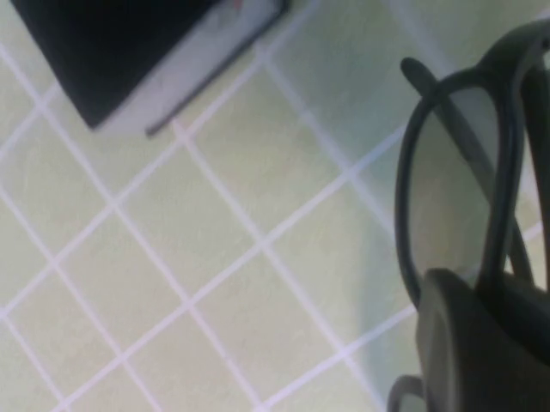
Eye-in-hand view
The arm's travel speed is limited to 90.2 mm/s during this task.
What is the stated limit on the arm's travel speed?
90.2 mm/s.
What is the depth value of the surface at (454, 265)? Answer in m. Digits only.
0.168
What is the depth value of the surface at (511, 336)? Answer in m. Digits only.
0.084
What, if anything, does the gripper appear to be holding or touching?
A thin, black, looped frame resembling glasses.
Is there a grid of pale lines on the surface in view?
Yes, there is.
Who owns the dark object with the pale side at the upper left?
The photo cannot show its owner.
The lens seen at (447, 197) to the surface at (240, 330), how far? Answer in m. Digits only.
0.094
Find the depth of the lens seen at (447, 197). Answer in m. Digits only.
0.167
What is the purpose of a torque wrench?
A torque wrench is used to tighten a fastener to a specified torque.
